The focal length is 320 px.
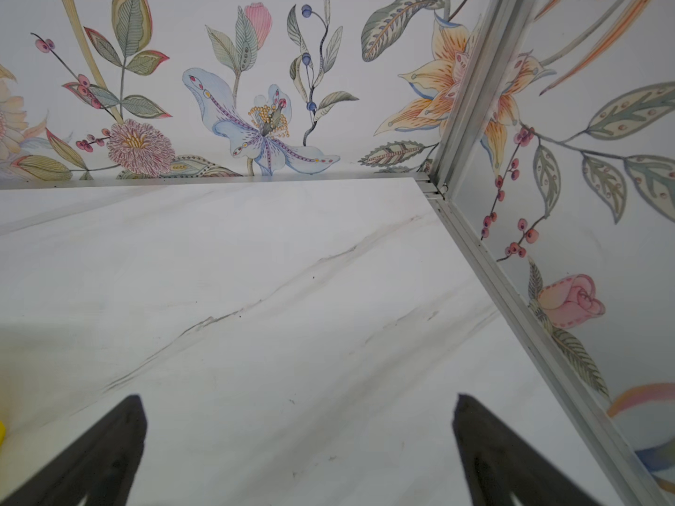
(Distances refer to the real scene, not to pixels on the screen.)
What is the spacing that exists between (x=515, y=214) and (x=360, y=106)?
24.8 cm

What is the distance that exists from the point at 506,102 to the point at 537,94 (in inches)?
1.95

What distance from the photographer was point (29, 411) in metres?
0.212

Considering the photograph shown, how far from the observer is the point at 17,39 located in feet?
1.018

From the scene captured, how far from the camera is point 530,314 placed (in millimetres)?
411

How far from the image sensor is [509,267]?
0.446 m

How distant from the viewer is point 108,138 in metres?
0.402

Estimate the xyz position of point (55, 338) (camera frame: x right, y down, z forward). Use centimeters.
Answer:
(-25.0, 7.0, 25.2)

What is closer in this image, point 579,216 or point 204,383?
point 204,383

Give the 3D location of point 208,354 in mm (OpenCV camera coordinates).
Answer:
(-114, 83, 265)

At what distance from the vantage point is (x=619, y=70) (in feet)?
1.036

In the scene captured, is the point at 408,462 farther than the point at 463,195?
No

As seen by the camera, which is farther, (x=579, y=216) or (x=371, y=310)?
(x=579, y=216)

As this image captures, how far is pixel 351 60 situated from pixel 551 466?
1.455ft

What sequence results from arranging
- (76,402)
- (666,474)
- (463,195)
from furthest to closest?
(463,195)
(666,474)
(76,402)

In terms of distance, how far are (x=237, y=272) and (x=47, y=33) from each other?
0.332m

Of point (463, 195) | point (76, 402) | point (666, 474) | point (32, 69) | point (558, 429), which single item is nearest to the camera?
point (76, 402)

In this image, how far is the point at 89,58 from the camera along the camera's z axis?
0.339m

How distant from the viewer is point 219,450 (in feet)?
0.717

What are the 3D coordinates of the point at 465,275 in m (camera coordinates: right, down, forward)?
(0.142, 0.024, 0.378)

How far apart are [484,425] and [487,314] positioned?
0.277m

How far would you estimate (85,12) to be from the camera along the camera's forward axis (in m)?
0.313

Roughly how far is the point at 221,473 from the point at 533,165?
0.436 m
